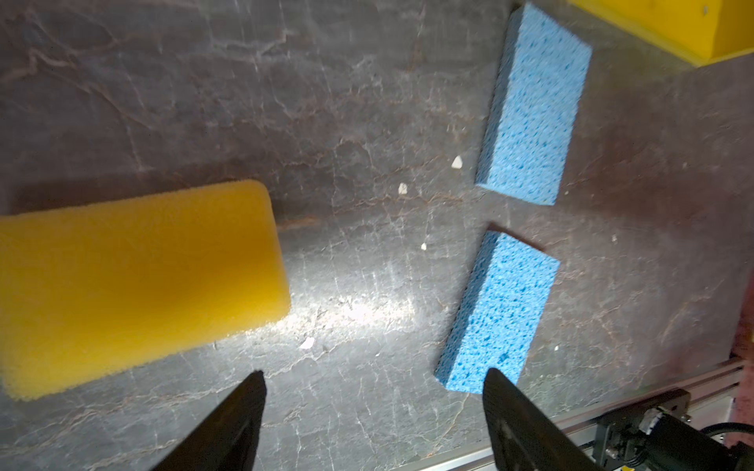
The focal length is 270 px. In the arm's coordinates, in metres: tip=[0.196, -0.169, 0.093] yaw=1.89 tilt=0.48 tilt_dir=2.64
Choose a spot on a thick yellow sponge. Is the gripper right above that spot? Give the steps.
Thick yellow sponge: at (132, 280)
Going straight down, the gripper lands at: (323, 298)
Offset right in the image ≈ -0.087 m
Offset up in the image ≈ 0.029 m
Image right, in the arm's axes = (cos(yaw), sin(yaw)) = (cos(1.89), sin(1.89)) = (-0.314, 0.949)
Image up, in the arm's axes = (-sin(yaw), cos(yaw)) = (-0.949, -0.314)
Move = offset right × image right + offset up × image up = -0.087 × (-0.314, 0.949) + 0.029 × (-0.949, -0.314) = (0.000, -0.092) m
Target = tip + move = (0.196, -0.169) + (0.000, -0.092) = (0.196, -0.261) m
Length of the move = √(0.000² + (-0.092)²) = 0.092 m
Lined up (within 0.02 m)? 0.092 ≥ 0.02, so no
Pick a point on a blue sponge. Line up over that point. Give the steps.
Blue sponge: at (546, 56)
Going straight down, the gripper lands at: (323, 298)
Offset right in the image ≈ 0.164 m
Offset up in the image ≈ 0.156 m
Image right, in the arm's axes = (cos(yaw), sin(yaw)) = (cos(1.89), sin(1.89)) = (-0.314, 0.949)
Image up, in the arm's axes = (-sin(yaw), cos(yaw)) = (-0.949, -0.314)
Move = offset right × image right + offset up × image up = 0.164 × (-0.314, 0.949) + 0.156 × (-0.949, -0.314) = (-0.200, 0.107) m
Target = tip + move = (0.196, -0.169) + (-0.200, 0.107) = (-0.004, -0.062) m
Length of the move = √((-0.200)² + 0.107²) = 0.227 m
Lined up before moving (within 0.02 m)? 0.227 ≥ 0.02, so no
